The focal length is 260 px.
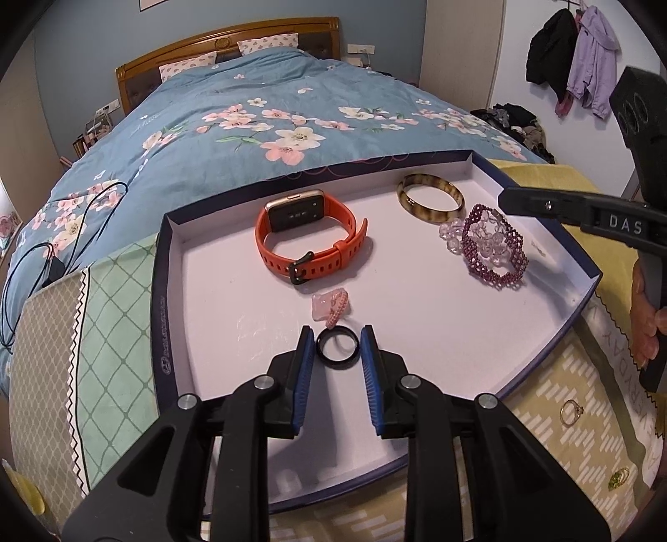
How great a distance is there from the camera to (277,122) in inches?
18.78

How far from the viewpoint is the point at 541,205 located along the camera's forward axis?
122 millimetres

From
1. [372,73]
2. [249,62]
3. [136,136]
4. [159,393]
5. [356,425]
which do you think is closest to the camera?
[159,393]

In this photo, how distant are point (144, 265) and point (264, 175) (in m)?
0.239

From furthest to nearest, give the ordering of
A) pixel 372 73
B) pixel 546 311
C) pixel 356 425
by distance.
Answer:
pixel 372 73, pixel 546 311, pixel 356 425

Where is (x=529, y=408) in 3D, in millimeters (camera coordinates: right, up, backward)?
(113, -82, -101)

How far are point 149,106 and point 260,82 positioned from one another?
662mm

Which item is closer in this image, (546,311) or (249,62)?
(546,311)

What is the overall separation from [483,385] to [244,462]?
12.5cm

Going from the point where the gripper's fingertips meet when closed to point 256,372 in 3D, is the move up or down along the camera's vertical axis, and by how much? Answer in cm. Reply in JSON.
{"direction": "down", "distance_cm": 1.8}

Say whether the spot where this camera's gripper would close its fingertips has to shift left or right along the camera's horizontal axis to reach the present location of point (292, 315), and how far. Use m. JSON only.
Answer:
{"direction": "left", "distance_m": 0.025}

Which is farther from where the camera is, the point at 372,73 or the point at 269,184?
the point at 372,73

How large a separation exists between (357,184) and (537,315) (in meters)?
0.175

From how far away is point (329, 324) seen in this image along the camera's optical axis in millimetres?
134

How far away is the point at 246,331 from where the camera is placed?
0.440 ft

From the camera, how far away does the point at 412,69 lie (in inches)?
73.80

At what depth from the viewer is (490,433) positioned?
50 millimetres

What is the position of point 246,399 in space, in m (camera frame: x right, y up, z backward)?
(-0.028, -0.041, -0.069)

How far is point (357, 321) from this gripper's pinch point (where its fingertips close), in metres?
0.016

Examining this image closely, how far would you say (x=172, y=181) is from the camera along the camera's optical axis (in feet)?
1.069

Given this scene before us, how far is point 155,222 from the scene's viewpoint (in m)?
0.289

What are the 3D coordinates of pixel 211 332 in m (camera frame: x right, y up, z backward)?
(-0.072, -0.037, -0.132)

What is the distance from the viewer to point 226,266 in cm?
16.2

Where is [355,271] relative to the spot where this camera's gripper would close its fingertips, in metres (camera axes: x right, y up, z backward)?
(0.012, 0.033, -0.030)

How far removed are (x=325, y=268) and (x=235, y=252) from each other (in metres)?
0.068

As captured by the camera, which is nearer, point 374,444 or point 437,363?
point 374,444

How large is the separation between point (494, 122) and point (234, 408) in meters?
1.801
